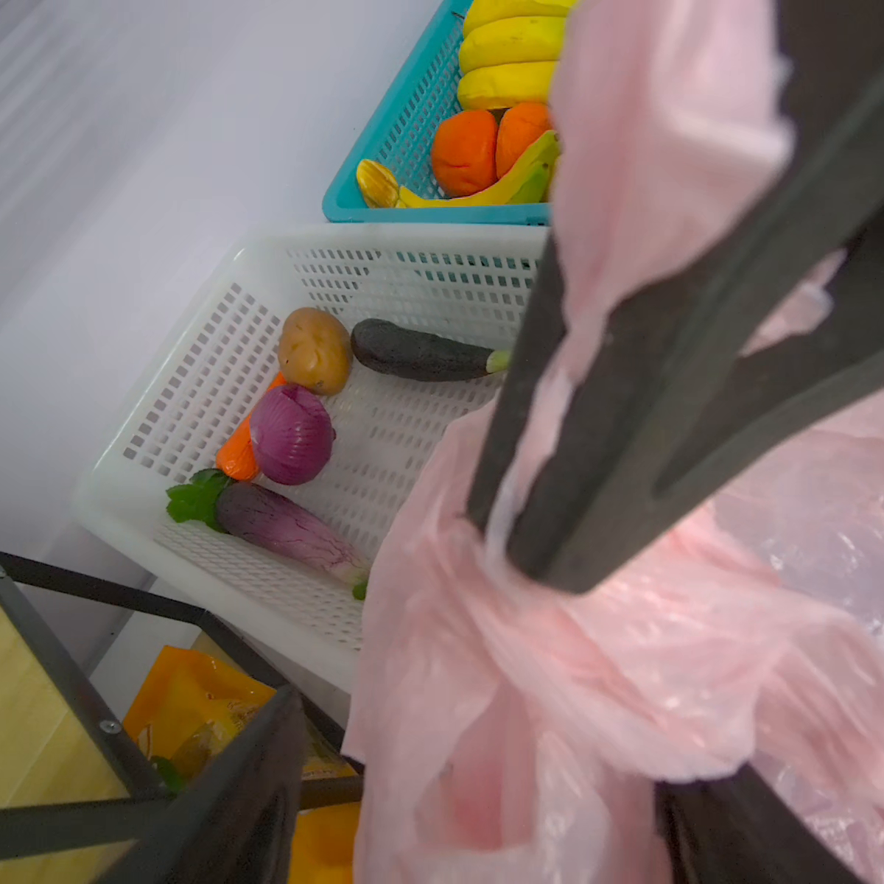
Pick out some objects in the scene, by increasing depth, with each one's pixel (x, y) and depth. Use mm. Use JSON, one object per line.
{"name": "yellow snack bag", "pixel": [190, 705], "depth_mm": 280}
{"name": "white plastic basket", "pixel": [471, 284], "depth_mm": 360}
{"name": "purple onion", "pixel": [293, 435], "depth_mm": 374}
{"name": "brown potato", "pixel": [314, 353], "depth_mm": 405}
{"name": "orange carrot", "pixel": [236, 458], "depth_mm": 414}
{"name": "yellow banana", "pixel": [521, 39], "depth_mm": 436}
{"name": "yellow banana", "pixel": [496, 87], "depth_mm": 456}
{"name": "orange fruit", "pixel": [463, 148], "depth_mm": 459}
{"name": "blue plastic basket", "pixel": [399, 136], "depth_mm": 467}

